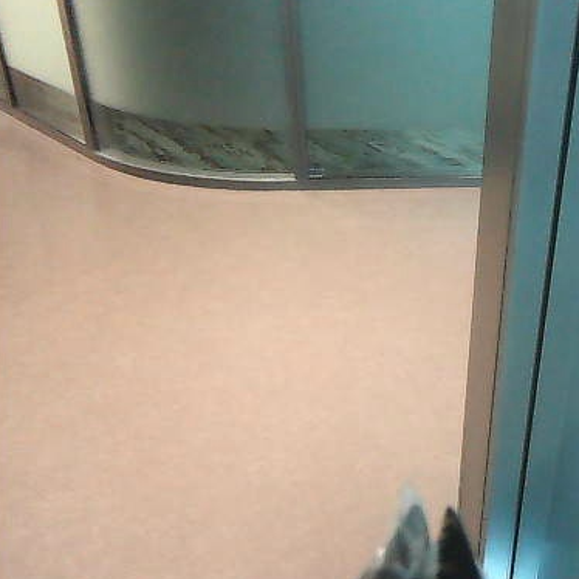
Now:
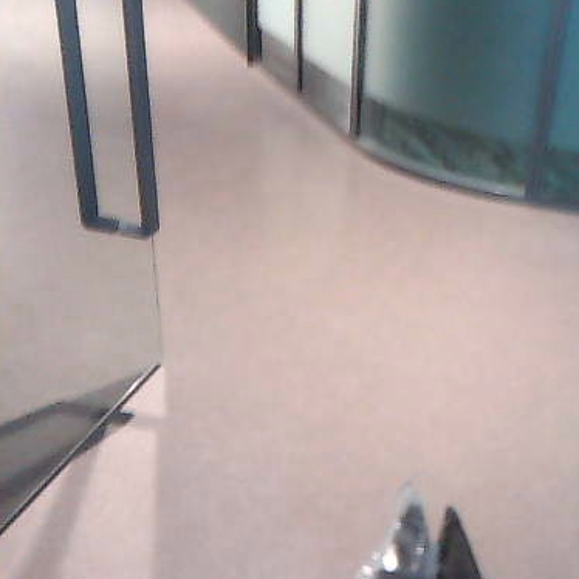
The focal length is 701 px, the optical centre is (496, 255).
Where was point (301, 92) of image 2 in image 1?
[17, 107]
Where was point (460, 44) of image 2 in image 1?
[189, 36]
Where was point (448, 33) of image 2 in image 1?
[173, 26]
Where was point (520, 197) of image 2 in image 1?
[292, 181]
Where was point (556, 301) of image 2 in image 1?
[347, 282]
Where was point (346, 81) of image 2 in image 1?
[68, 92]
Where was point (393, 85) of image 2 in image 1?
[125, 91]
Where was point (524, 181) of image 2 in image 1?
[291, 165]
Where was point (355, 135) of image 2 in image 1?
[93, 147]
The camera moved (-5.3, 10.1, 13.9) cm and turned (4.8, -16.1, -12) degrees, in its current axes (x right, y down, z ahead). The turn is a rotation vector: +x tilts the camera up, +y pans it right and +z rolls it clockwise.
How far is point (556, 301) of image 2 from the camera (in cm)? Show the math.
Match in image 1: (347, 282)
Lens distortion: small
Corrected for the turn = (347, 282) rotated by (-4.8, 16.1, 12) degrees = (536, 329)
Parallax in y = 329 − 301 = 28 px
Pixels from centre = 329 − 255 = 74 px
Depth = (focal length × move down − pixels from centre × move ahead) ÷ parallax = (701 × 10.1 − 74 × 13.9) ÷ 28 = (7080.1 − 1028.6) ÷ 28 = 6051.5 ÷ 28 = 216.1 cm
